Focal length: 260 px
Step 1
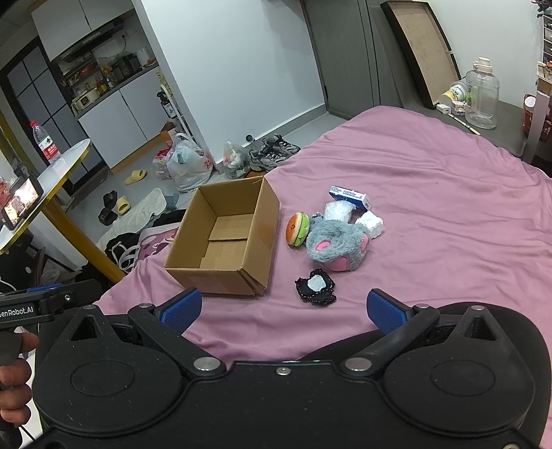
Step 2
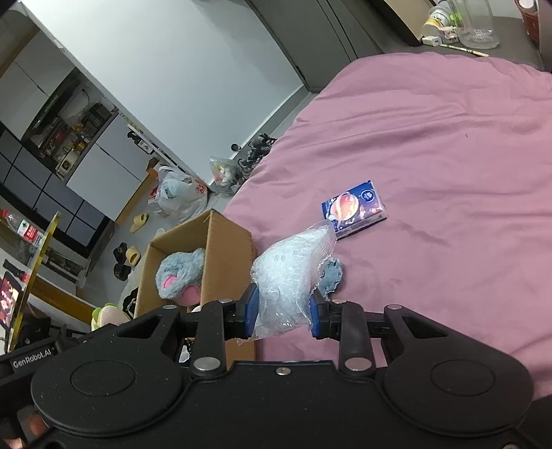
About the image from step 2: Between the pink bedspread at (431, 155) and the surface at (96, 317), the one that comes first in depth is the surface at (96, 317).
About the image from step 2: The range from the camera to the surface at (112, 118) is 175.6cm.
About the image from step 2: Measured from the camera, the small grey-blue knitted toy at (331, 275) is 26.5cm away.
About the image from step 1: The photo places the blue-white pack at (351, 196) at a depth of 43.8cm.
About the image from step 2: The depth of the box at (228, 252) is 30.0cm.
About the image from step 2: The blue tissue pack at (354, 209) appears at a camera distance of 28.5cm.
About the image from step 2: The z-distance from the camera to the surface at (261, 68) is 127.2cm.
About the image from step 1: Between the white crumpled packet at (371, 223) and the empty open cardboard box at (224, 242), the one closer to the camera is the white crumpled packet.
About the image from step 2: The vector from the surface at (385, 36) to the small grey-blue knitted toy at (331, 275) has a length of 64.1cm.
